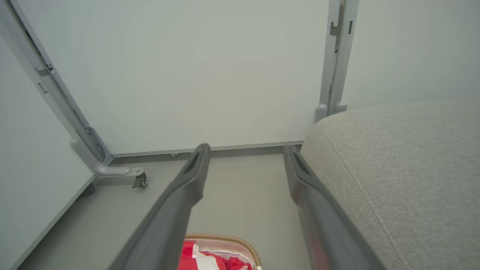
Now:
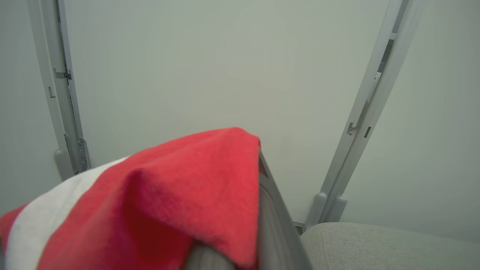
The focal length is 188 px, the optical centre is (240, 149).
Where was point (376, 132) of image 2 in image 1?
[359, 25]
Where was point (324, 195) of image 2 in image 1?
[324, 106]
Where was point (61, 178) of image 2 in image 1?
[86, 165]
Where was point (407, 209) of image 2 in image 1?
[405, 96]
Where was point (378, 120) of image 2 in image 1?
[359, 12]
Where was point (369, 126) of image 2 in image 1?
[351, 20]
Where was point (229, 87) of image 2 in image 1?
[203, 25]
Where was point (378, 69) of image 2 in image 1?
out of view
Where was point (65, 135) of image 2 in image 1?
[72, 126]
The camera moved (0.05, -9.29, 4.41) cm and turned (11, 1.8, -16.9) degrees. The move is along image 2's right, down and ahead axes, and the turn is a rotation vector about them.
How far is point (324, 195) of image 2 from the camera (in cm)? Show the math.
Match in image 1: (324, 106)
Lens distortion: small
Without the rotation = (324, 106) rotated by (-11, -1.8, 16.9) degrees = (319, 167)
Disparity in y = 167 - 195 = -28 px
Pixels from centre = 167 - 149 = 18 px
Depth = (focal length × move down - pixels from centre × move ahead) / disparity = (188 × (-9.29) - 18 × 4.41) / (-28) = (-1746.52 - 79.38) / (-28) = -1825.9 / (-28) = 65.2 cm
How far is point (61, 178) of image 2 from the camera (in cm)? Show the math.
Match in image 1: (86, 165)
Lens distortion: too large to triangulate
Estimated depth ≈ 65.0 cm
